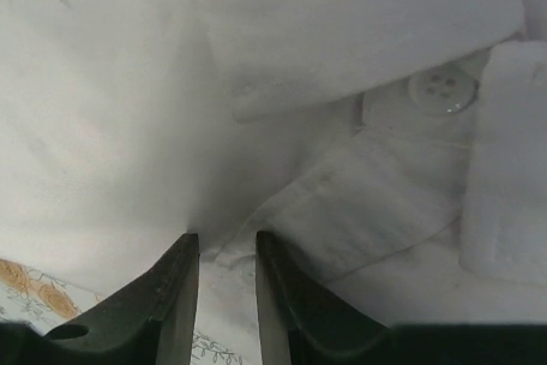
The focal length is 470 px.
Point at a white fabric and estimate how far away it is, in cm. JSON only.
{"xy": [538, 221], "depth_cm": 9.6}
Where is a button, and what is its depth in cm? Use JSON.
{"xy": [442, 91], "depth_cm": 10.1}
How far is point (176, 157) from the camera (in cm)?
15.1
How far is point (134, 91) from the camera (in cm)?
15.1
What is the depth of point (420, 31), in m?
0.09
